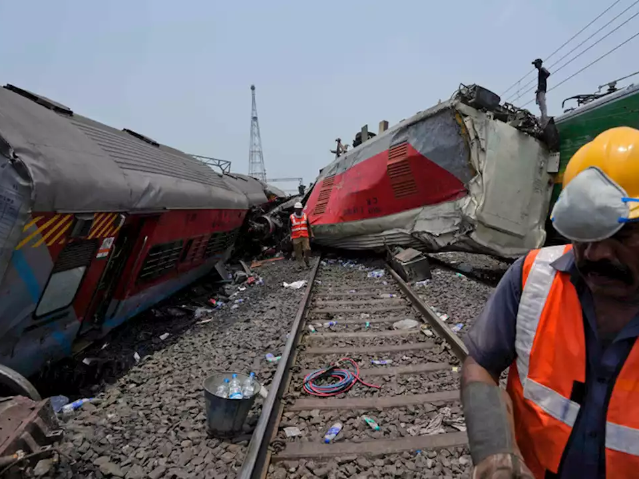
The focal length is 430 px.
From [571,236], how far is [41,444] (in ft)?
9.04

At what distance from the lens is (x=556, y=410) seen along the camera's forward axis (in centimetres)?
113

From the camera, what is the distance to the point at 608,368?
1084 mm

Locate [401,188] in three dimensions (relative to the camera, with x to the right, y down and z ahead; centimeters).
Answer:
(175, -107, 898)

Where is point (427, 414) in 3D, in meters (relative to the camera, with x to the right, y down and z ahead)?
(0.84, 1.35, 3.28)

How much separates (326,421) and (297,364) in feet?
3.73

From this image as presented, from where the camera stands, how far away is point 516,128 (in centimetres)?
775

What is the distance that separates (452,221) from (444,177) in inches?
34.9

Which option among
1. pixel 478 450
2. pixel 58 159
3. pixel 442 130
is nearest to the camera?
pixel 478 450

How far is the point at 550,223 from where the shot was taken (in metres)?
8.38

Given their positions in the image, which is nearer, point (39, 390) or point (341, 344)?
point (39, 390)

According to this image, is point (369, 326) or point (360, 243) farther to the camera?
point (360, 243)

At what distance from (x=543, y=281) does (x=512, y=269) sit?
131 mm

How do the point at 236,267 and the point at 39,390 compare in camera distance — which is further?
the point at 236,267

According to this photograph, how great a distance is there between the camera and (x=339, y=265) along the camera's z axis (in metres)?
11.2

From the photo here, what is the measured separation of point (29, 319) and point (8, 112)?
5.36 feet

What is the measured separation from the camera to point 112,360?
471 cm

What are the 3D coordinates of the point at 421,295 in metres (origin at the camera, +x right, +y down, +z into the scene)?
(1.67, 0.92, 6.92)

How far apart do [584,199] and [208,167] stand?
341 inches

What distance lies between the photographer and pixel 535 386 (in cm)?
118

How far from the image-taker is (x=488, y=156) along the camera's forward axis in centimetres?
738

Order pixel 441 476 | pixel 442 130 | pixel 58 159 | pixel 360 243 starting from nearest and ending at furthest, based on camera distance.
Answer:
pixel 441 476
pixel 58 159
pixel 442 130
pixel 360 243

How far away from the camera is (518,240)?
759 cm
